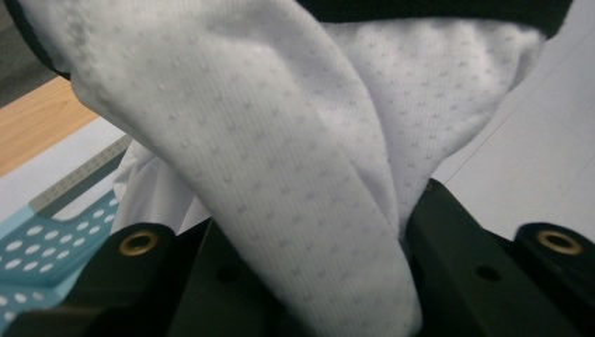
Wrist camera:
1. What is the true 3D distance from pixel 425,285 to pixel 511,136 in m? A rough figure will do.
about 0.35 meters
2. What is the true 3D distance from pixel 570,40 to pixel 532,82 in m? A rough figure will do.
about 0.10 meters
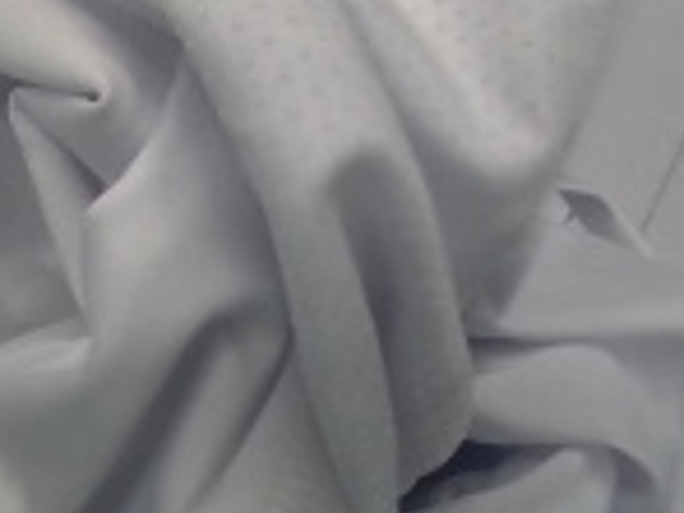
3. What is the true 3D distance from pixel 603,376 to pixel 593,108 in m? A rough figure will do.
about 0.08 meters
4. What is the true 3D distance from pixel 265,20 to pixel 607,348 in m? A rough figure will do.
about 0.07 meters
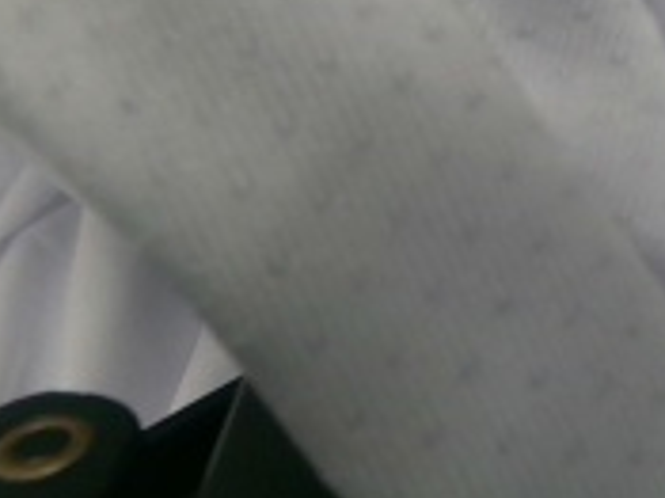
5. What is the true 3D distance from pixel 609,317 to pixel 218,245 in m? A rough figure will do.
about 0.03 meters
6. What is the true 3D distance from pixel 104,480 to pixel 503,294 in m? A rough figure will do.
about 0.04 meters
